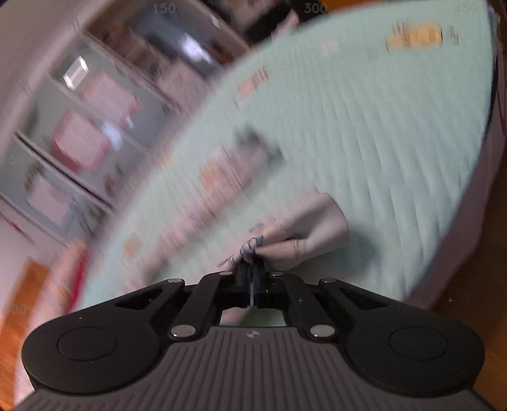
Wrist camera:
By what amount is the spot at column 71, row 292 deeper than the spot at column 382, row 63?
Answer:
around 87 cm
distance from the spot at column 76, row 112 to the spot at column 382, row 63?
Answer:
around 268 cm
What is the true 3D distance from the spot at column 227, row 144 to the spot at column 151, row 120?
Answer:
around 221 cm
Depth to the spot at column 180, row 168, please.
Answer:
around 61 cm
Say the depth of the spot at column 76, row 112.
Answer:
around 179 cm
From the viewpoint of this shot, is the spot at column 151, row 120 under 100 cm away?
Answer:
no
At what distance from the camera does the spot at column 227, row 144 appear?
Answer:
around 44 cm
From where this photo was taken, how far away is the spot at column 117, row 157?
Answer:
around 217 cm
